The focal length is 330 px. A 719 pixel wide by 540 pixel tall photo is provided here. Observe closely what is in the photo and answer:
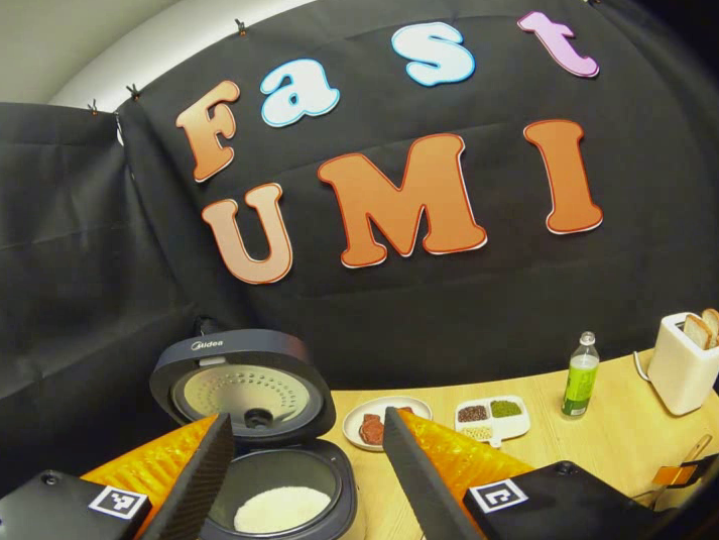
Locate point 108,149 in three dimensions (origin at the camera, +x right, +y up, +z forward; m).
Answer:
(-0.952, 0.563, 0.899)

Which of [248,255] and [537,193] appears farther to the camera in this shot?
[248,255]

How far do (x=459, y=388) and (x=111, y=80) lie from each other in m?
2.110

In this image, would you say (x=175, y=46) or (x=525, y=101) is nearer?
(x=525, y=101)

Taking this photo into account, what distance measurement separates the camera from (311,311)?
37.17 inches

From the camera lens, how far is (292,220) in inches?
34.02

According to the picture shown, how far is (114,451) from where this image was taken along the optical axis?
575 millimetres

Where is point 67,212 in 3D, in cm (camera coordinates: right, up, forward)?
(-87.9, 21.8, 67.1)

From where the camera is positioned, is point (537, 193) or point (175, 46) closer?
point (537, 193)

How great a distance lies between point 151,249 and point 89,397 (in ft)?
2.125

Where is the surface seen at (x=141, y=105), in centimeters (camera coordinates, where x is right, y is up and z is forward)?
(-85.8, 80.7, 95.0)

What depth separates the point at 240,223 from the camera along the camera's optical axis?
3.063 ft

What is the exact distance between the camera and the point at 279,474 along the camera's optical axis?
42.0cm

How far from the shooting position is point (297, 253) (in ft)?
2.942

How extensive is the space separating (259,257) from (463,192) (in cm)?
62.1

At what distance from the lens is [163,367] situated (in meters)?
0.302

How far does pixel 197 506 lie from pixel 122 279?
1.039m

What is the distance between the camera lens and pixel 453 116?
665 mm

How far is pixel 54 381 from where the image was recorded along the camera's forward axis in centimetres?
48.3

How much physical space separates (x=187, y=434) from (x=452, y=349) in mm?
801

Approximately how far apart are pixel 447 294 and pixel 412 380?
0.311m
